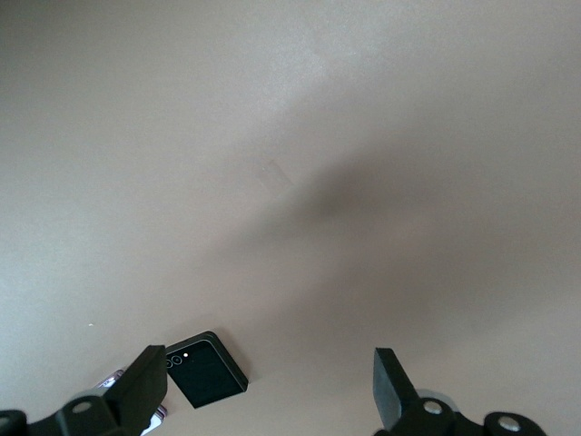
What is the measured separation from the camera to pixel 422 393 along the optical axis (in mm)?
388

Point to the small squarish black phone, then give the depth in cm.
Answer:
(208, 371), 39.5 cm

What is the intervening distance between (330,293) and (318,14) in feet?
0.834

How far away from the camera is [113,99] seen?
312 millimetres

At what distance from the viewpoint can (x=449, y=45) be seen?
274mm

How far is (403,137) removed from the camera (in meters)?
0.302

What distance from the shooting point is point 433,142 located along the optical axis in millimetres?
301

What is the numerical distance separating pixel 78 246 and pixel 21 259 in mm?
73

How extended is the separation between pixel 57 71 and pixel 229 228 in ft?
0.672

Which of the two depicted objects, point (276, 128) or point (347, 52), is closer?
point (347, 52)

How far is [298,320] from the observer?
378mm

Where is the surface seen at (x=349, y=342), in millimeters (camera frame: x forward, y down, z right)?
(382, 132, 61)

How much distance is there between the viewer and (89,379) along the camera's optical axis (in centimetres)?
43.8

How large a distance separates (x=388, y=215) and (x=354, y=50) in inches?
5.73

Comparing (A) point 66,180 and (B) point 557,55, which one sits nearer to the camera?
(B) point 557,55

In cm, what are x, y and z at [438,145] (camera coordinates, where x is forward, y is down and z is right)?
(30.2, -6.6, 12.4)

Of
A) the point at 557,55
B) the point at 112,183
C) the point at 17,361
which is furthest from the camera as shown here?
the point at 17,361

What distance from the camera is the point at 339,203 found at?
12.91 inches

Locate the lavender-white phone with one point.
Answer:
(157, 415)
